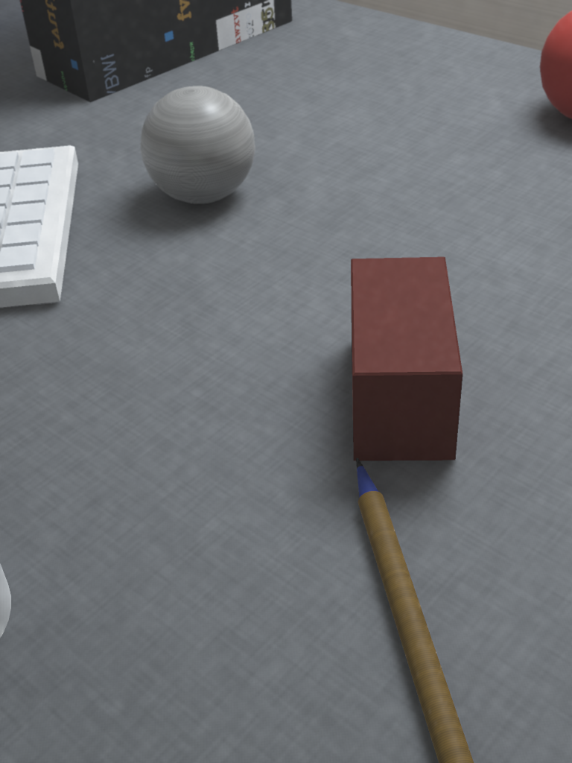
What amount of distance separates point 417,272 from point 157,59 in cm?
32.5

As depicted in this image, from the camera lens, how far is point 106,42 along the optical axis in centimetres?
58.5

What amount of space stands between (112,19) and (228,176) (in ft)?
0.584

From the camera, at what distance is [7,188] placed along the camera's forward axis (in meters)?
0.485

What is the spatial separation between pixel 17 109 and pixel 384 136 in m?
0.227

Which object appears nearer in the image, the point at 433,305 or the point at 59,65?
the point at 433,305

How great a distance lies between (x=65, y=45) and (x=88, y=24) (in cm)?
2.3

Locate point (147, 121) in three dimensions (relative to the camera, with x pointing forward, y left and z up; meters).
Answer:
(0.470, 0.067, 0.125)

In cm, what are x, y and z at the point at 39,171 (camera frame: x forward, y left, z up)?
(49.6, 12.5, 10.7)

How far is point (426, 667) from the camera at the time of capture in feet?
0.903

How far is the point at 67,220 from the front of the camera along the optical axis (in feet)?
1.565

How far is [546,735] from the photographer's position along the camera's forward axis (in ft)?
0.878

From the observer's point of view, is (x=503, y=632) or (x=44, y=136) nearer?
(x=503, y=632)

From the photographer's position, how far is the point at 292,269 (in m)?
0.447

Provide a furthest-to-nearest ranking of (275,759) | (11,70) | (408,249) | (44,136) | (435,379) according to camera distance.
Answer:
1. (11,70)
2. (44,136)
3. (408,249)
4. (435,379)
5. (275,759)

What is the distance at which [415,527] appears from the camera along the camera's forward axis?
0.326 metres

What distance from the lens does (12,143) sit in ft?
1.838
